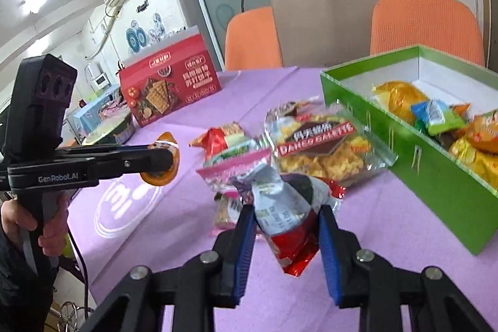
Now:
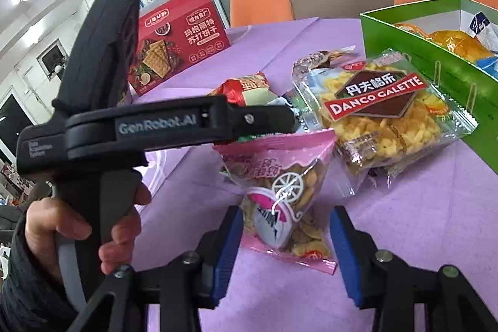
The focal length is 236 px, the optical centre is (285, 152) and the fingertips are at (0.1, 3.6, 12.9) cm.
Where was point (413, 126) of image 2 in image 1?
[339, 161]
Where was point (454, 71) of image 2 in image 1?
[380, 119]
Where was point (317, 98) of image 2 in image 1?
[274, 141]
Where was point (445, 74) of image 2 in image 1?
[373, 120]
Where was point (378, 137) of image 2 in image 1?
[309, 169]
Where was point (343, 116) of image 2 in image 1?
[288, 155]
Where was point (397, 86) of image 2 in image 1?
[332, 132]
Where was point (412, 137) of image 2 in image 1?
[337, 169]
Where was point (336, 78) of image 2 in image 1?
[289, 126]
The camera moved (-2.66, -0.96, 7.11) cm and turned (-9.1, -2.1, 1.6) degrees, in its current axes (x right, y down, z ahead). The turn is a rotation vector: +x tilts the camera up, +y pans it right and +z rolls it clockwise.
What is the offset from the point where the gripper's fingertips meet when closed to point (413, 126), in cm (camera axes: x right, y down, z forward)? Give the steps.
Same point in image 1: (339, 161)
Lens distortion: too large to triangulate
Estimated depth ≈ 13.4 cm
Right of the camera ≈ 8.2 cm
Down from the camera ≈ -1.6 cm
From the fingertips = (right, down, depth) − fingertips = (8.2, -1.6, 13.4) − (0.1, 3.6, 12.9) = (8.1, -5.2, 0.5) cm
Would closing now pinch that exact spot? no
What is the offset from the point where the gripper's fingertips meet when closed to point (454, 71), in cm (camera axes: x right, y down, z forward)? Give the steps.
Same point in image 1: (380, 119)
Lens distortion: too large to triangulate
Estimated depth ≈ 13.2 cm
Right of the camera ≈ 12.4 cm
Down from the camera ≈ -5.9 cm
From the fingertips = (right, down, depth) − fingertips = (12.4, -5.9, 13.2) − (0.1, 3.6, 12.9) = (12.3, -9.5, 0.3) cm
Would closing now pinch that exact spot? no
